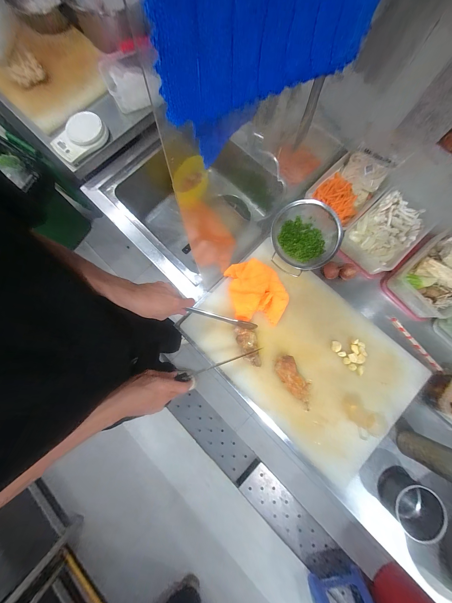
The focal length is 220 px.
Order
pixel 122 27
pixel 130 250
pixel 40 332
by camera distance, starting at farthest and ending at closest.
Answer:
pixel 130 250, pixel 122 27, pixel 40 332

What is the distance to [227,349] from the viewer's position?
0.62 metres

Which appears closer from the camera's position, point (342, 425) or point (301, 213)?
point (342, 425)

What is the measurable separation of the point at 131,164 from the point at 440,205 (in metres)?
1.02

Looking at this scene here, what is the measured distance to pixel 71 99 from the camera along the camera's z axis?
0.81m

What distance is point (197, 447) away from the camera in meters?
1.37

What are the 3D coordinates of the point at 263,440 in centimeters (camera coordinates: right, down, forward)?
(22.3, 83.6, 130.5)

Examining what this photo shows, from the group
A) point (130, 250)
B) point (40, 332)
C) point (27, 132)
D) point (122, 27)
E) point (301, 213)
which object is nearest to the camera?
point (40, 332)

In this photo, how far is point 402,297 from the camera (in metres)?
0.64

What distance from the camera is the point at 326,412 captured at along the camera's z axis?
22.28 inches

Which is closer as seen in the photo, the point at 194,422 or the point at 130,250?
the point at 194,422

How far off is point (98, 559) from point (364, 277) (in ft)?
6.12

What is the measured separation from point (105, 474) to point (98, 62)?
1.97m

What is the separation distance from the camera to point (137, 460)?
4.406 ft

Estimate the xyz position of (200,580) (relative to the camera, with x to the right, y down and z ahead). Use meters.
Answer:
(-0.132, 1.475, 1.147)

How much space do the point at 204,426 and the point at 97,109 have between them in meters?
1.58

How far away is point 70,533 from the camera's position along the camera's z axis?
116.4cm

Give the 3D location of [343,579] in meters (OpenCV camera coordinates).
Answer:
(0.610, 1.439, 1.123)

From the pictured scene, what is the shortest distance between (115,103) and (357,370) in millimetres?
1191

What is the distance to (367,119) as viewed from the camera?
61.8 centimetres

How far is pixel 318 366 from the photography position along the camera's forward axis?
60.4 cm

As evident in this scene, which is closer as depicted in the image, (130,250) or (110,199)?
(110,199)

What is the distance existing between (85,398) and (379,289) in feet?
2.72
